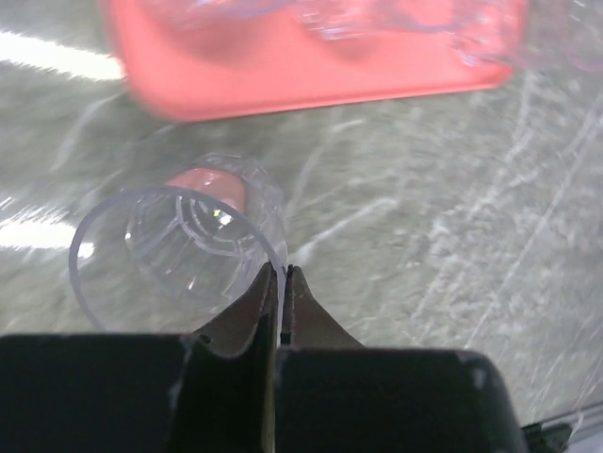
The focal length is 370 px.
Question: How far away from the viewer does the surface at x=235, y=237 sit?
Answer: That's 24.1 cm.

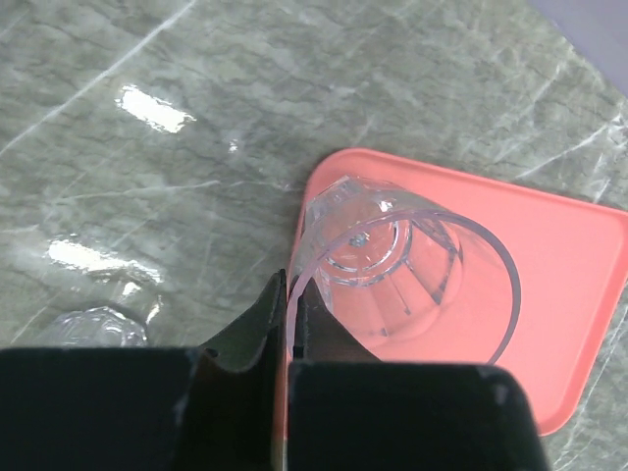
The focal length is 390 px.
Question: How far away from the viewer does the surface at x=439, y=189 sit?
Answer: That's 27.9 cm.

